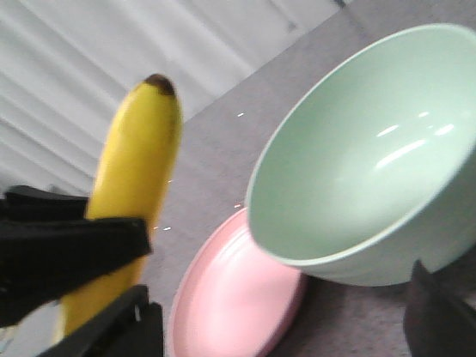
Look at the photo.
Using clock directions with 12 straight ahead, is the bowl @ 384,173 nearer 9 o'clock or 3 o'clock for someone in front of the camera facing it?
9 o'clock

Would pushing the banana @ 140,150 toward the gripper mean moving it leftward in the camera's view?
no

